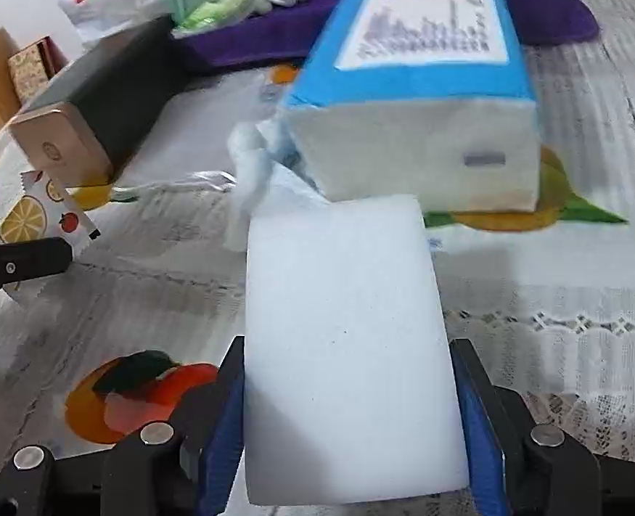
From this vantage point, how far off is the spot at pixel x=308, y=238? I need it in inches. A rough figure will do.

5

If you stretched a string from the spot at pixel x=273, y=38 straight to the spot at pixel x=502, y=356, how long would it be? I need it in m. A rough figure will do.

0.26

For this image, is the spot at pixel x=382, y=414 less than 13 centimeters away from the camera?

yes

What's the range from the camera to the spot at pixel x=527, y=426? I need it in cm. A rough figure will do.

7

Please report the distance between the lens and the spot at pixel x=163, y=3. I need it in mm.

489

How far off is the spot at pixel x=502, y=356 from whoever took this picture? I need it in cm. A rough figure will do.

13

